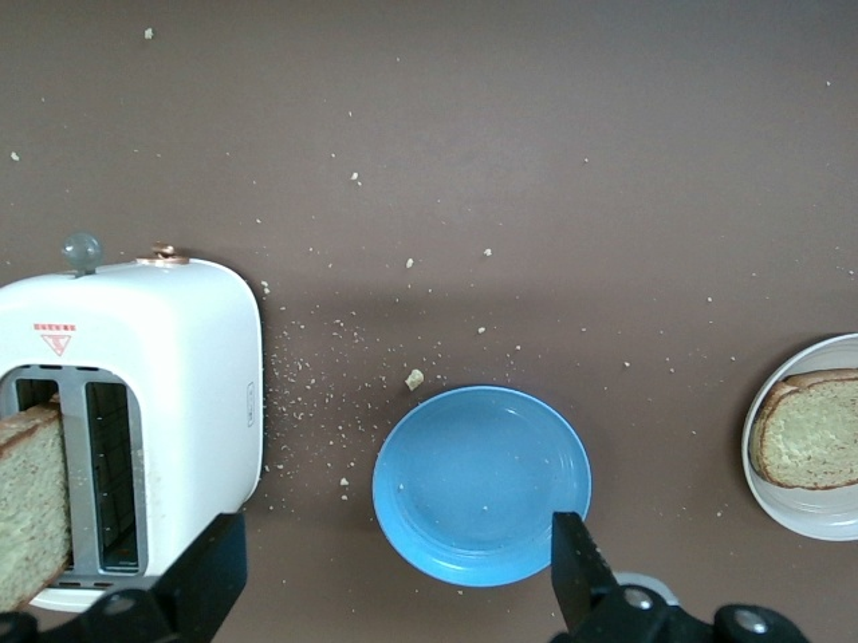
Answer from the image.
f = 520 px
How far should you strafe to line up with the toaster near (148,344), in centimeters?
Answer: 16 centimeters left
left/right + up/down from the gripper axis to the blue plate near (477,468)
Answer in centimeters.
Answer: 5 centimeters right and 10 centimeters down
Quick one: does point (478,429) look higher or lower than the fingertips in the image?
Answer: higher
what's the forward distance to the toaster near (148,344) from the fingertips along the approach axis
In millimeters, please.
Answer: 145 millimeters
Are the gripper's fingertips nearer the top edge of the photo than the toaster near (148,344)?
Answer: no
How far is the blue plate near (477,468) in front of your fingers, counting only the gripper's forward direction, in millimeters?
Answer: 315 millimeters
